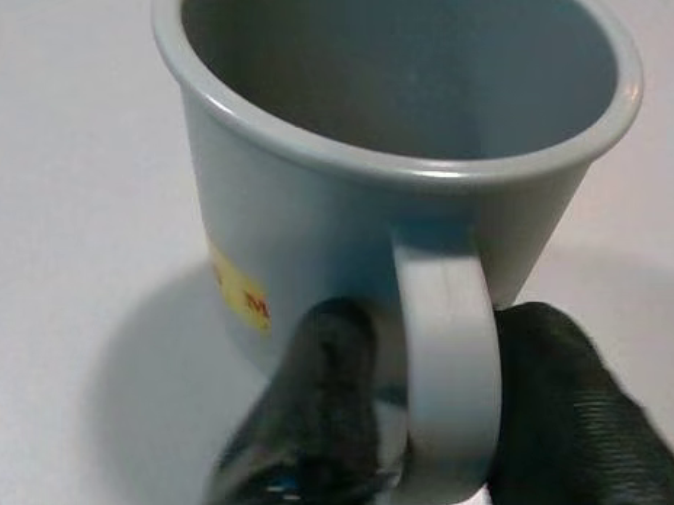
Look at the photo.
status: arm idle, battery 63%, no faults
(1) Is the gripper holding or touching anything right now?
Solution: Its fingers are around the mug's handle, though I can't tell how firmly they're gripping it.
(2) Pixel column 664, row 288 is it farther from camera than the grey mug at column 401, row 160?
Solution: Yes.
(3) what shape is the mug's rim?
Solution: Round, with a rolled lip
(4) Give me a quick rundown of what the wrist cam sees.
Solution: A pale grey mug sits on a plain light surface, with its handle facing the camera. Two dark gripper fingers are on either side of the handle. There's a yellow patch with red lettering low on the left side of the mug.
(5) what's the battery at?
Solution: 63%
